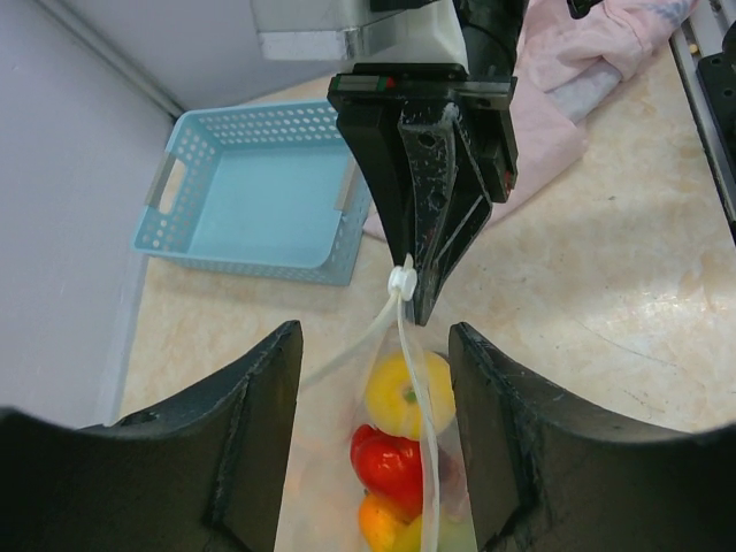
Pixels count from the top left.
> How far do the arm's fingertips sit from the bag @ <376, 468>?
199 millimeters
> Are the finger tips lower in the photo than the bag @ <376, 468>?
no
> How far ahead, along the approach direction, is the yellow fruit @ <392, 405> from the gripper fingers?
39 millimeters
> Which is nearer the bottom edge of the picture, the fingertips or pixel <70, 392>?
pixel <70, 392>
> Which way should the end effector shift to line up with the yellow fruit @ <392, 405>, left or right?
right
